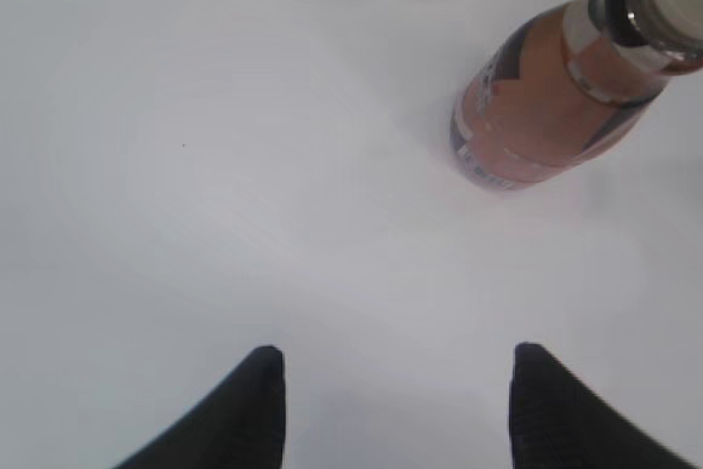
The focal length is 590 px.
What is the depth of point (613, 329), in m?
0.289
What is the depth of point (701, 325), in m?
0.296
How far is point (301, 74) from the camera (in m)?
0.276
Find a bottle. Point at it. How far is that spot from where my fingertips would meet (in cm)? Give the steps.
Where the fingertips would meet: pixel (399, 388), depth ≈ 12.0 cm
Bottle: pixel (575, 78), depth ≈ 18.3 cm
Ahead = object depth - fingertip depth = 18.3 - 12.0 = 6.3 cm
Right of the fingertips ≈ 5.5 cm
Down from the fingertips ≈ -7.9 cm
Distance = √(ahead² + right² + down²) = √(6.3² + 5.5² + (-7.9)²) = 11.5 cm
